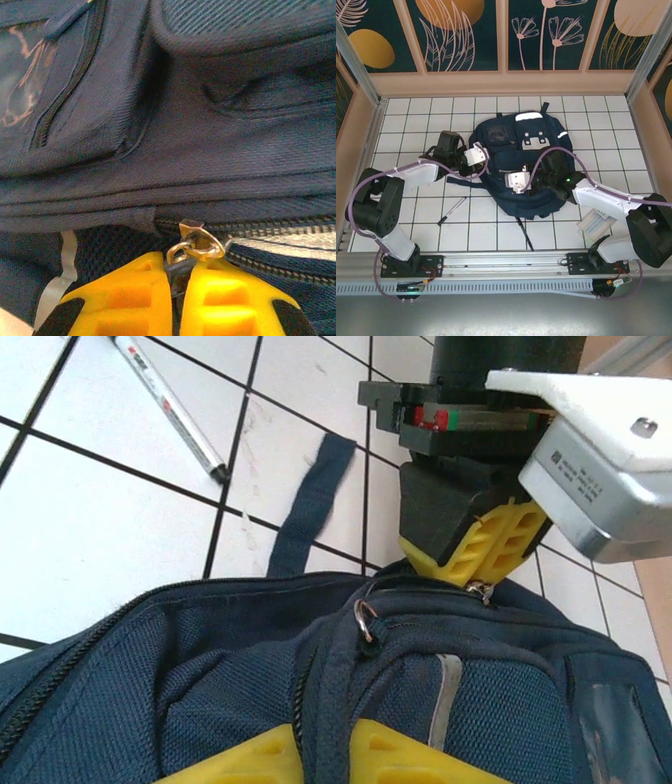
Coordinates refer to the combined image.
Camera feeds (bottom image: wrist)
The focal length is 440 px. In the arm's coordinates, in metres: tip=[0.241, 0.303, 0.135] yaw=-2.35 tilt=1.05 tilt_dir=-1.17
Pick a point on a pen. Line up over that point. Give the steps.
Pen: at (163, 395)
Spot straight below the gripper: (162, 779)
Offset right in the picture ≈ -0.031 m
Offset up in the picture ≈ 0.199 m
Picture right, in the arm's axes = (cos(yaw), sin(yaw)) = (cos(-2.35), sin(-2.35)) = (-0.703, -0.711)
Picture up, in the arm's axes = (-sin(yaw), cos(yaw)) = (0.711, -0.703)
Move = offset right · picture right + offset up · picture up = -0.031 · (-0.703, -0.711) + 0.199 · (0.711, -0.703) = (0.163, -0.118) m
Target = tip + move = (0.241, 0.303) + (0.163, -0.118) = (0.404, 0.185) m
Length of the move = √(0.163² + (-0.118)²) = 0.201 m
Lined up to begin with (within 0.02 m)? 0.201 ≥ 0.02, so no
